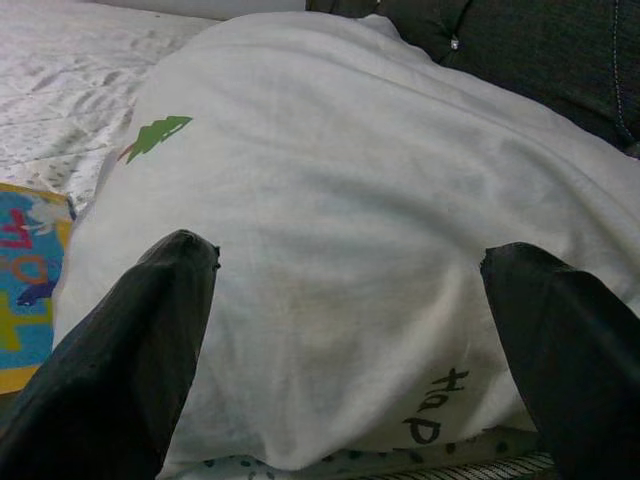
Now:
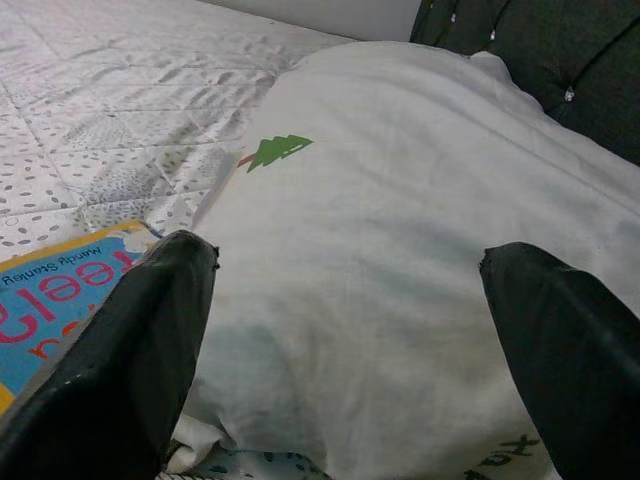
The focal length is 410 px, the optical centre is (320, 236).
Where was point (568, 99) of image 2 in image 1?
[454, 47]
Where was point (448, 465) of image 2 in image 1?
[387, 419]
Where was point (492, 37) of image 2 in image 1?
[378, 1]
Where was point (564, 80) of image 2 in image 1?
[448, 30]
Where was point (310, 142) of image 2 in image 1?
[190, 119]
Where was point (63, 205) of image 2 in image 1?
out of view
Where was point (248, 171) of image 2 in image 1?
[127, 162]
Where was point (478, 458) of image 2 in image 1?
[415, 404]
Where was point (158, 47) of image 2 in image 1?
[27, 54]
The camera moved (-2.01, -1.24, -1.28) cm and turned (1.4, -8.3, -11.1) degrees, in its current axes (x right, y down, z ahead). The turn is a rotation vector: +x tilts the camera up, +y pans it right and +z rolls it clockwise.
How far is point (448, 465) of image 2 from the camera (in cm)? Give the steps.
Same point in image 1: (387, 419)
Lens distortion: small
Without the rotation = (387, 419) rotated by (-1.4, 8.3, 11.1) degrees = (411, 452)
Shift in x = 411 − 448 = -37 px
Pixels from centre = 411 − 320 = 91 px
Depth = (focal length × move right − pixels from centre × move ahead) / shift = (410 × (-2.01) − 91 × (-1.28)) / (-37) = (-824.1 − (-116.48)) / (-37) = -707.62 / (-37) = 19.1 cm
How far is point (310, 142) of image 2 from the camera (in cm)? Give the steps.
Same point in image 1: (190, 119)
Lens distortion: small
Without the rotation = (190, 119) rotated by (-1.4, 8.3, 11.1) degrees = (276, 117)
Shift in x = 276 − 310 = -34 px
Pixels from centre = 276 − 320 = -44 px
Depth = (focal length × move right − pixels from centre × move ahead) / shift = (410 × (-2.01) − (-44) × (-1.28)) / (-34) = (-824.1 − 56.32) / (-34) = -880.42 / (-34) = 25.9 cm
